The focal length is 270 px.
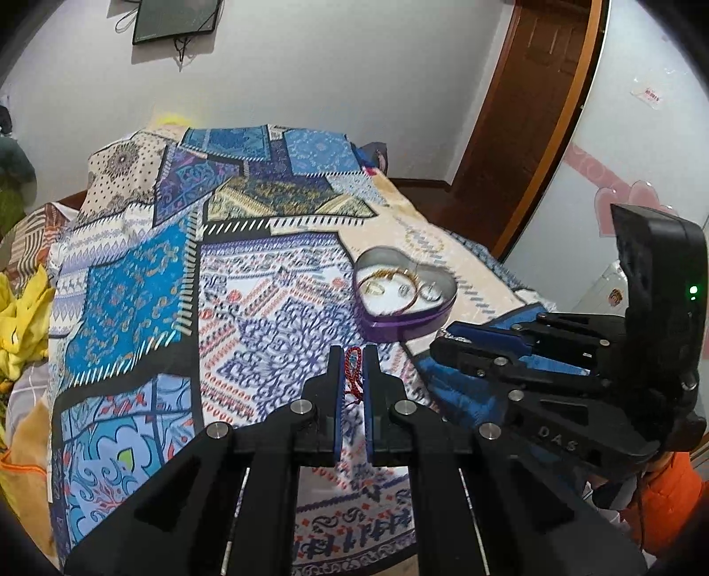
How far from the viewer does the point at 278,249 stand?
298mm

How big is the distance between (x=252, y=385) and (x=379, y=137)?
5.807 ft

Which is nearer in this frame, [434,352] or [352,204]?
[434,352]

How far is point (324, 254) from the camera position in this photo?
311mm

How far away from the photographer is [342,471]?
0.441 feet

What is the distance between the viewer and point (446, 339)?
156 millimetres

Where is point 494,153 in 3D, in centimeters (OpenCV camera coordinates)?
(102.0, -97.1, 163.6)

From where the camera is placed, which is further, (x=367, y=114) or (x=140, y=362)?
(x=367, y=114)

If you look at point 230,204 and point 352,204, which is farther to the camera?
point 352,204

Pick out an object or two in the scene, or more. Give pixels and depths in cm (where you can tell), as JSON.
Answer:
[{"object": "purple heart-shaped tin", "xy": [406, 305]}, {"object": "patterned bedspread", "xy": [248, 310], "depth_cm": 23.2}, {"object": "wooden door", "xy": [531, 110], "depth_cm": 125.2}, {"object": "red cord bracelet", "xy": [353, 372]}]

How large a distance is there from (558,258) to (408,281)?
3.618ft

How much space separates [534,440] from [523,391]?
0.088ft

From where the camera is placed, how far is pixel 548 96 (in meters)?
1.094

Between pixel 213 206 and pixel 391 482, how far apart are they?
1.131 ft

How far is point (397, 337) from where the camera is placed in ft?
0.742

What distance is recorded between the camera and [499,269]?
336 mm

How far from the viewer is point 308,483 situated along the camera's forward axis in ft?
0.397

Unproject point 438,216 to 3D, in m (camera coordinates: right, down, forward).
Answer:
(0.598, -0.497, 1.847)
